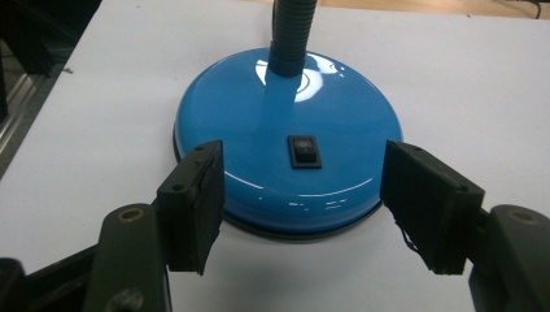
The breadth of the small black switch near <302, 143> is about 0.6 inches.
